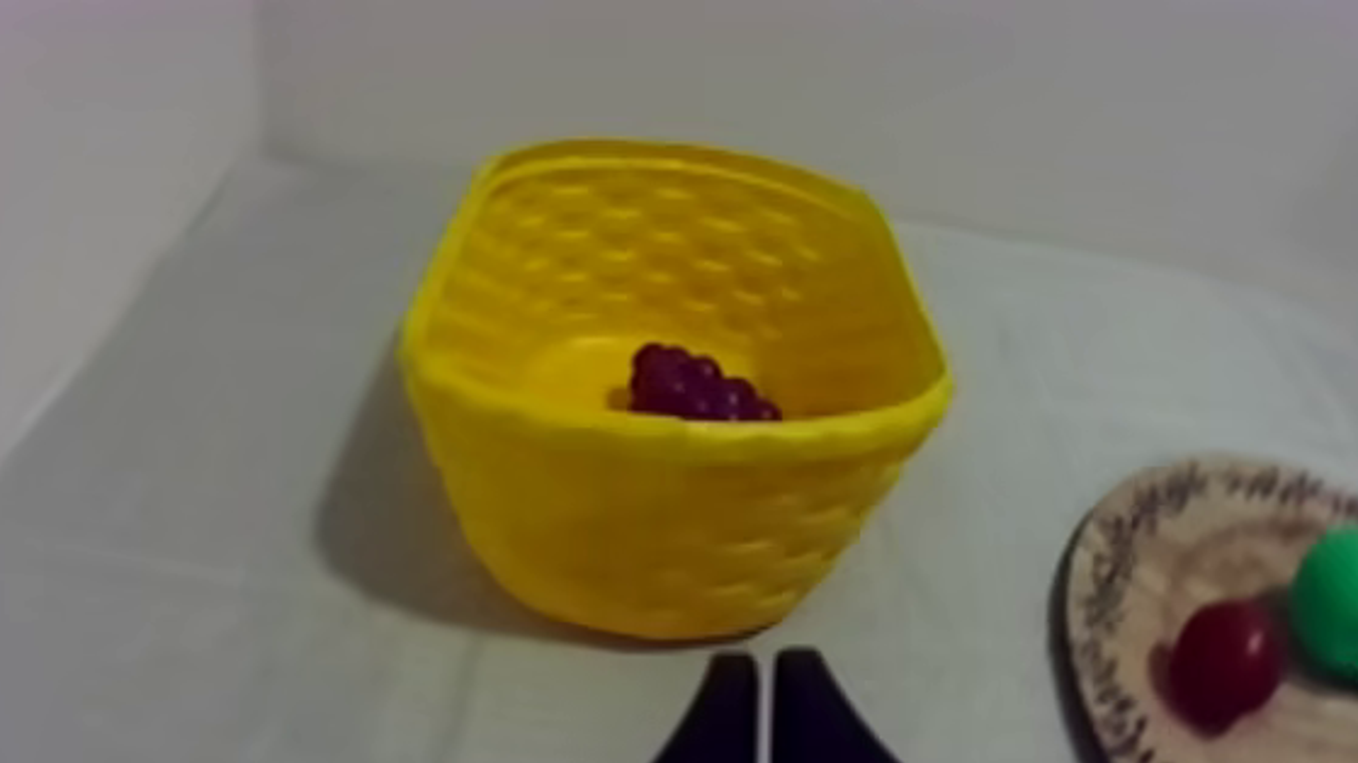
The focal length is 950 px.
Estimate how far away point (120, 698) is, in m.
0.287
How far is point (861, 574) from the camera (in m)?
0.403
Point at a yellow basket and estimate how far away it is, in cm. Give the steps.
Location: (659, 521)
Edge pixels: (403, 339), (922, 443)
Size in the image = sqrt((922 - 403)^2 + (443 - 339)^2) = 529 px
Real size: about 17.3 cm
Depth = focal length * real size / size in the image = 950 * 17.3 / 529 = 31.1 cm
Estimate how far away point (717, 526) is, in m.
0.303
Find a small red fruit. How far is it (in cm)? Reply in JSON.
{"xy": [1225, 659], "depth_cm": 33.7}
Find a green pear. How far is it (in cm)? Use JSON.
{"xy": [1356, 606], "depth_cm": 36.1}
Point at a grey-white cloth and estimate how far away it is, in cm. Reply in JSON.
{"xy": [219, 681], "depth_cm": 30.4}
